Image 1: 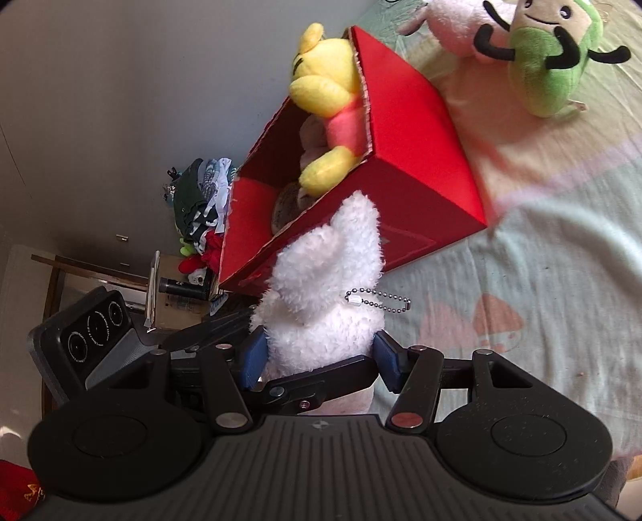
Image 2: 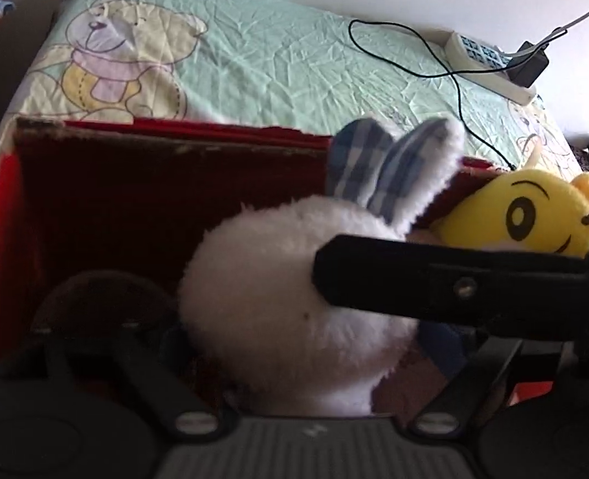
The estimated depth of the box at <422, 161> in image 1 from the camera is 18 cm.
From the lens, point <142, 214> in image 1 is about 137 cm away.
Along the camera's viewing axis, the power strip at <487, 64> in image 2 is 55 cm out.
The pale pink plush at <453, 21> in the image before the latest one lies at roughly 20 cm from the camera.
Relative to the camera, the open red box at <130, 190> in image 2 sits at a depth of 16 cm.
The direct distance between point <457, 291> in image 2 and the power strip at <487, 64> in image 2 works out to 60 cm.
